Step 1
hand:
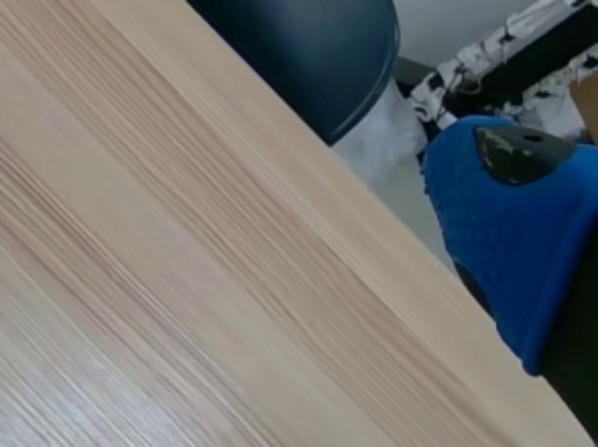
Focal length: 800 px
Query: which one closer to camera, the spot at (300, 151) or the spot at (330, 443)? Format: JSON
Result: {"estimate": "spot at (330, 443)"}
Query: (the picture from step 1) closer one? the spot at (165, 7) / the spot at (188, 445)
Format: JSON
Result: {"estimate": "spot at (188, 445)"}
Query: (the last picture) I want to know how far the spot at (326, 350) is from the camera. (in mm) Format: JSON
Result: {"estimate_mm": 509}
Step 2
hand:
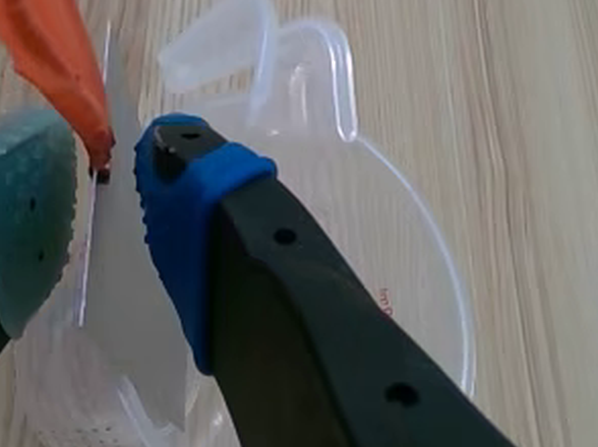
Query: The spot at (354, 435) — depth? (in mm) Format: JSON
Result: {"estimate_mm": 64}
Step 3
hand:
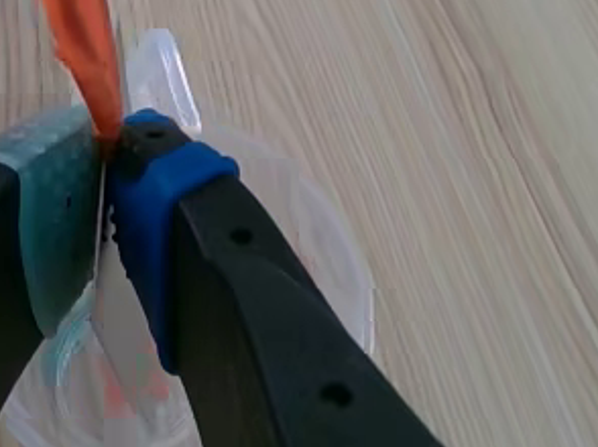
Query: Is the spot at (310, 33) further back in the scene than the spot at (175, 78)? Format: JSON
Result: {"estimate": true}
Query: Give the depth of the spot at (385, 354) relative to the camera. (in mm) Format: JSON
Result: {"estimate_mm": 292}
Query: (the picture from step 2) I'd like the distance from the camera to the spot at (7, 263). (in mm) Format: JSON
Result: {"estimate_mm": 106}
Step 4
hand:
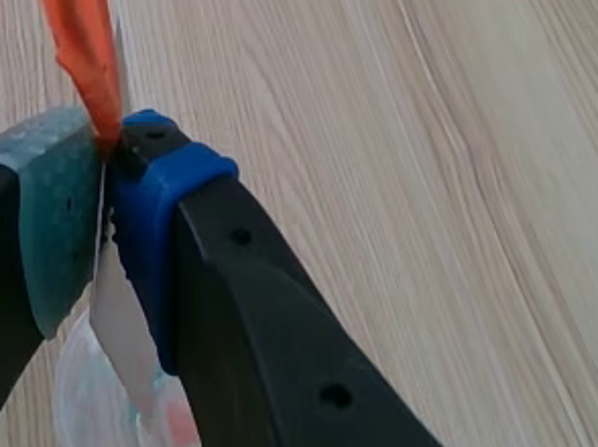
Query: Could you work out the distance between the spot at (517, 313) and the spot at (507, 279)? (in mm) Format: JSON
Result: {"estimate_mm": 18}
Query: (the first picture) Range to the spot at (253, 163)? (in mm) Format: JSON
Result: {"estimate_mm": 535}
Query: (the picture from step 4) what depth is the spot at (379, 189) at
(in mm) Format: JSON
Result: {"estimate_mm": 438}
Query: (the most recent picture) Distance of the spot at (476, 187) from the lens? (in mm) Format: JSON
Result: {"estimate_mm": 445}
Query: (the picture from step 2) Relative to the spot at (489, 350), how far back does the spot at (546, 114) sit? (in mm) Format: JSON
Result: {"estimate_mm": 74}
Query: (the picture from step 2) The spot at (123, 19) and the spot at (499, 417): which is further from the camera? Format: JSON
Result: {"estimate": "spot at (499, 417)"}
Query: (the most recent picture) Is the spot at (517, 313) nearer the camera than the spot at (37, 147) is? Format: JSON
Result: {"estimate": false}
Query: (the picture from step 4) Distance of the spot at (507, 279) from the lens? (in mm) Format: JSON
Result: {"estimate_mm": 428}
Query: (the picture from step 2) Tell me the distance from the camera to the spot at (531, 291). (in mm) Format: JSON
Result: {"estimate_mm": 360}
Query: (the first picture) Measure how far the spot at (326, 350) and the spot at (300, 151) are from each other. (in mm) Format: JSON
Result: {"estimate_mm": 143}
